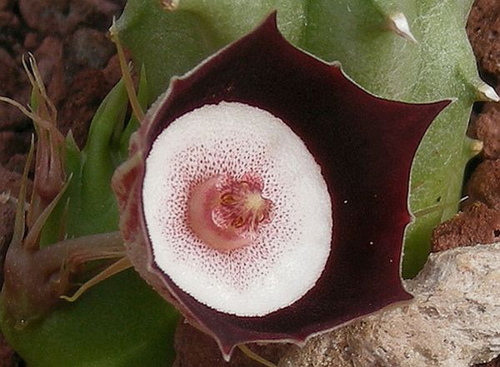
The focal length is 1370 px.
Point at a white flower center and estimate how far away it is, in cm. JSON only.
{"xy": [236, 209], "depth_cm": 9.9}
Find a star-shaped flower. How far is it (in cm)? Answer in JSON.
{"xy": [271, 193], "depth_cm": 10.2}
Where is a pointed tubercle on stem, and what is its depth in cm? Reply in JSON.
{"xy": [401, 27], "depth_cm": 9.5}
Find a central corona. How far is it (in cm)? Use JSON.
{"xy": [228, 210], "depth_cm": 9.9}
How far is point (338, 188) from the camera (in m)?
0.102
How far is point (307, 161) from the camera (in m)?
0.102
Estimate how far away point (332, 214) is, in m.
0.102
